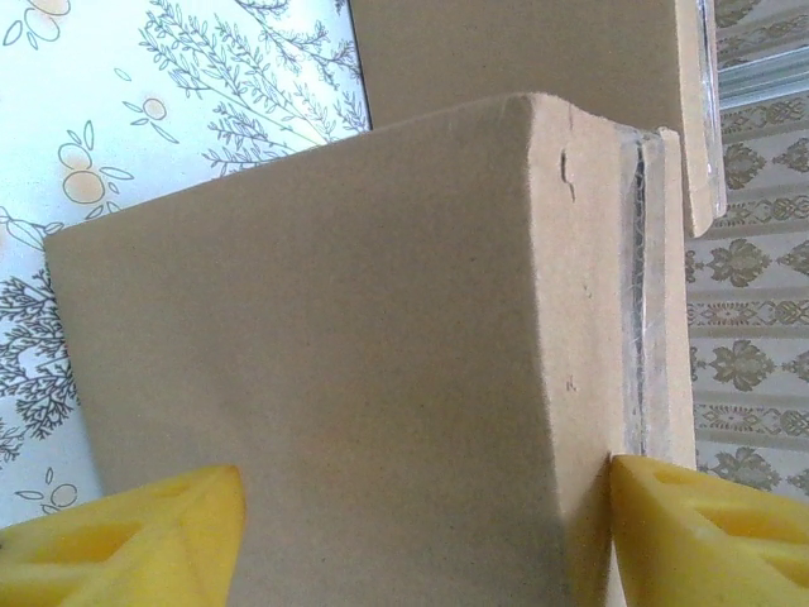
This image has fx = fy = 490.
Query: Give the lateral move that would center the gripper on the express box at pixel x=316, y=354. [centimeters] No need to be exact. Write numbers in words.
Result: left: two centimetres
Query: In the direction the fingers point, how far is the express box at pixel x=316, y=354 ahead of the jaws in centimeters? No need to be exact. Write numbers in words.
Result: two centimetres
